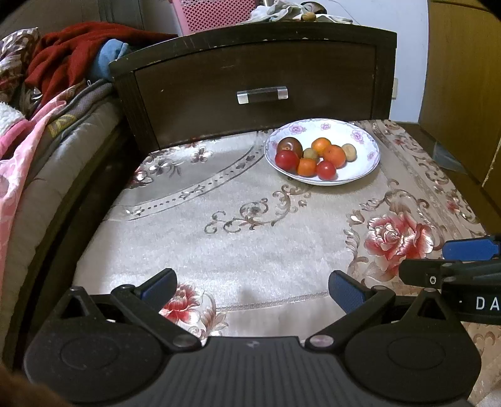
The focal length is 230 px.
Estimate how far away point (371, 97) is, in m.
0.382
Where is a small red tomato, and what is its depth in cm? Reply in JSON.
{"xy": [326, 170], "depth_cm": 30.6}
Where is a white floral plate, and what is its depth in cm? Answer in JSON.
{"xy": [307, 130], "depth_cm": 39.9}
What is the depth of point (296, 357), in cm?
5.1
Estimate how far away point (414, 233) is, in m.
0.243
